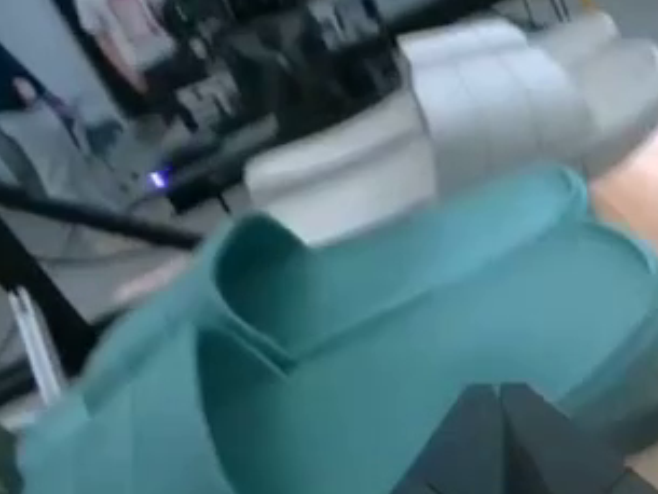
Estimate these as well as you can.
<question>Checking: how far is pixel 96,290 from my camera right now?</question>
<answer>Approximately 93.0 centimeters</answer>
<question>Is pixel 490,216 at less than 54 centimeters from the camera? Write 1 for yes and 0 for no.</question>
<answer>1</answer>
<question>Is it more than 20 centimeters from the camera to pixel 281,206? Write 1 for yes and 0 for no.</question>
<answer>1</answer>
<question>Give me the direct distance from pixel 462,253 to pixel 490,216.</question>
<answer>Approximately 2.5 centimeters</answer>
